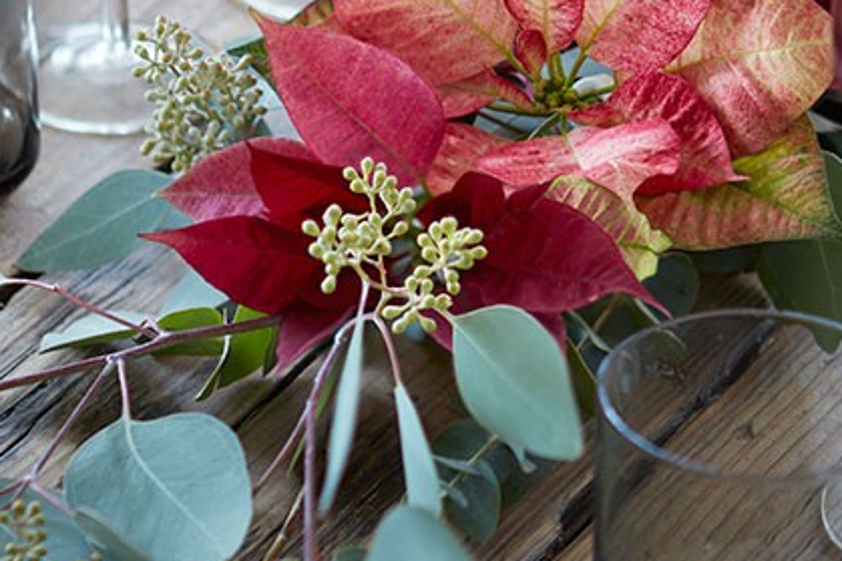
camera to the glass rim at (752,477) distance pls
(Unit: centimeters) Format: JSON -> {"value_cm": 81.6}
